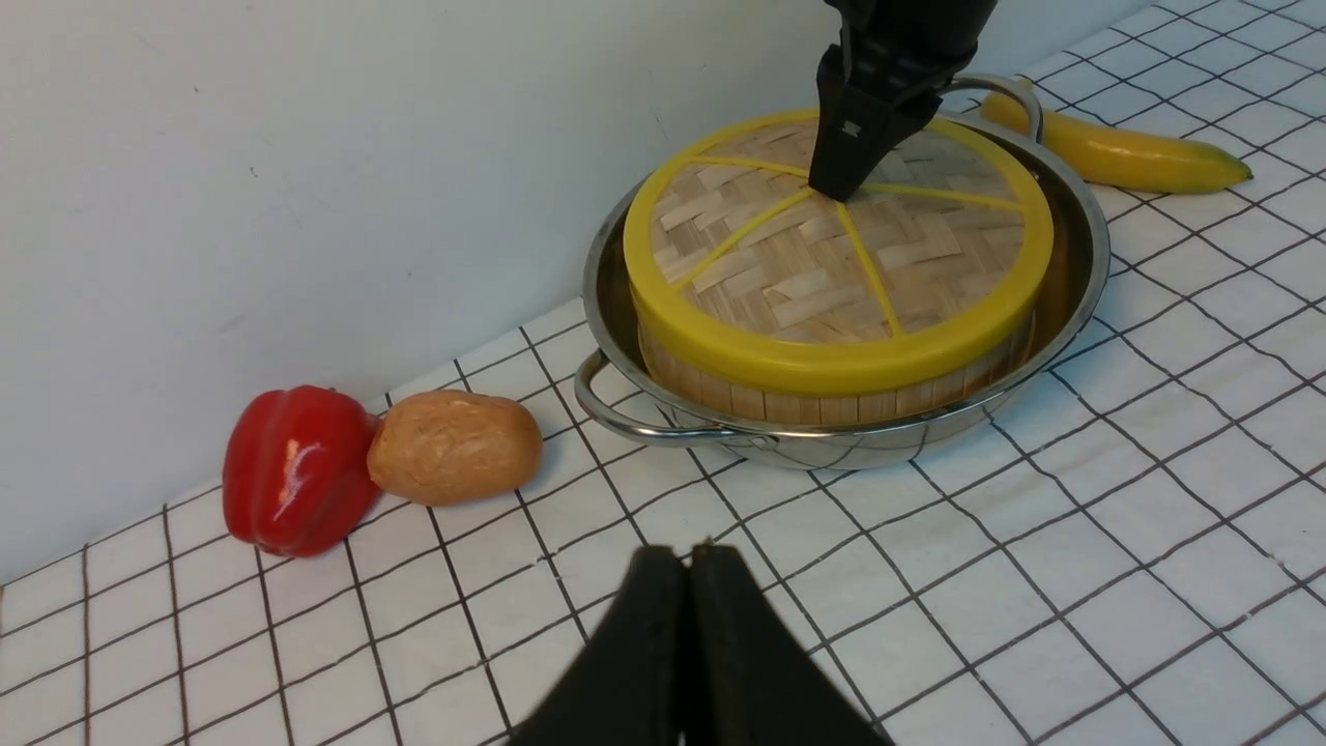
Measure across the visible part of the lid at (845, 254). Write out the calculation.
Actual span: about 20.5 cm
Opposite edges: (624, 242), (1045, 266)
Span in pixels = sqrt((1045 - 624)^2 + (266 - 242)^2) = 422 px
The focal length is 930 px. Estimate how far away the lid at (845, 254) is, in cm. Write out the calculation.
Distance from the camera = focal length * actual span / span in pixels = 930 * 20.5 / 422 = 45.2 cm
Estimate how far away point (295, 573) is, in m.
0.497
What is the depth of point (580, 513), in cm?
49.1
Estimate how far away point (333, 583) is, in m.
0.489
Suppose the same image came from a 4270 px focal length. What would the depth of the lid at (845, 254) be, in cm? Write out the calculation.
Distance from the camera = focal length * actual span / span in pixels = 4270 * 20.5 / 422 = 207.4 cm
